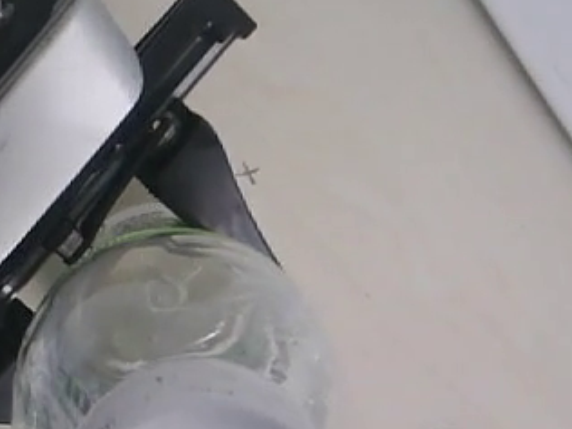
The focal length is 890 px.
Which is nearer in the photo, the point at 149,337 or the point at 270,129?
the point at 149,337

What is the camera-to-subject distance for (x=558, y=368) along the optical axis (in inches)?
13.63

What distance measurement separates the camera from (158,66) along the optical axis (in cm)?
23.9

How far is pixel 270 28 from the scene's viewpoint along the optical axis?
0.33 m

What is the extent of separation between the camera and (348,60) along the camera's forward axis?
336 mm

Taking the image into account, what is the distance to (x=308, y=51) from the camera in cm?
33.3

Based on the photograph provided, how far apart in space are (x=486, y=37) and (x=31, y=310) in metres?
0.20

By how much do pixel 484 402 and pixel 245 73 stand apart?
153mm

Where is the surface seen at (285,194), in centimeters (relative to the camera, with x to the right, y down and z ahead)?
(0.0, -0.7, 33.1)

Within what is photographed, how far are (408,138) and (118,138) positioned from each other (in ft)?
0.46

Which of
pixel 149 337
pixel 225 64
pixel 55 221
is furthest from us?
pixel 225 64

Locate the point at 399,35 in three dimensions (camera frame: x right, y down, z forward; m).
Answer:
(0.042, -0.066, 0.339)

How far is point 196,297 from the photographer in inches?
6.18

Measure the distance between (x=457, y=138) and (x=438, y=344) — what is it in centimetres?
7.8

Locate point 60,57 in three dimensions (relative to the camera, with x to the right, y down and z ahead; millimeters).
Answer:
(-40, -28, 159)

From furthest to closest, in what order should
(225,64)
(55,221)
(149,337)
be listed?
(225,64), (55,221), (149,337)

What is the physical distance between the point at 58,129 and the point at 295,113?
0.578ft

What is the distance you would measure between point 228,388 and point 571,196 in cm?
26.0

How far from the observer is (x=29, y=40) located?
0.523ft

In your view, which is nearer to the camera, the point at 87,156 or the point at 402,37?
the point at 87,156

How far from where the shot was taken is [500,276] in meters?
0.34

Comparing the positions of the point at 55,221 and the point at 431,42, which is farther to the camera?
the point at 431,42

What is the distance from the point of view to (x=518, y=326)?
0.34m
